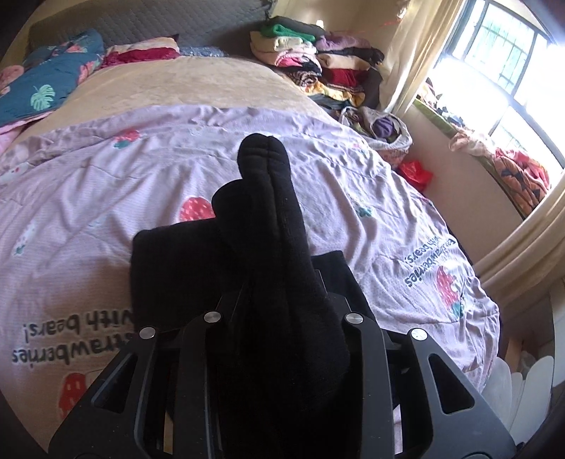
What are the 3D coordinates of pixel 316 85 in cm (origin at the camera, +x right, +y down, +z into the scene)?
(23.5, -96.4, 126.6)

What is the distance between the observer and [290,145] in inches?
18.13

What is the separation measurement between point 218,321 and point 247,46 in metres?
1.930

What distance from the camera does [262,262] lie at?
0.100 m

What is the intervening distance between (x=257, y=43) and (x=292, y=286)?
1.802 m

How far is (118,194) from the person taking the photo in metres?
0.242

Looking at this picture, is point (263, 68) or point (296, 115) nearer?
point (296, 115)

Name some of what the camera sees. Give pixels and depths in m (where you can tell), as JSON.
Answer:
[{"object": "curtain", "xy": [417, 49]}, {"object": "grey headboard", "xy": [148, 21]}, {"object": "lilac strawberry-print bedcover", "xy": [105, 197], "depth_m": 0.233}, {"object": "teal leaf-print pillow", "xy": [38, 92]}, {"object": "pale bag", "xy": [384, 130], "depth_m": 1.274}]

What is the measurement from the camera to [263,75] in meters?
0.934

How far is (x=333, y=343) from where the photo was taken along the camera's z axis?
0.069 m

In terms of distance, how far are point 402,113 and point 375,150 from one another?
0.565m

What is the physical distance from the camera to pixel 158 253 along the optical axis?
189 millimetres

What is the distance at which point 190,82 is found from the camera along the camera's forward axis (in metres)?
0.651

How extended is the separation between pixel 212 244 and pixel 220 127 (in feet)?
1.080

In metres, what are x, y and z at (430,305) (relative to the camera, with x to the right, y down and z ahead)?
(0.241, 0.131, 0.276)

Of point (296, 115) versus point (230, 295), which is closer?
point (230, 295)

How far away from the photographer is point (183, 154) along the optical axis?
0.341 meters

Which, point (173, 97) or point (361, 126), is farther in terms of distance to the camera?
point (361, 126)
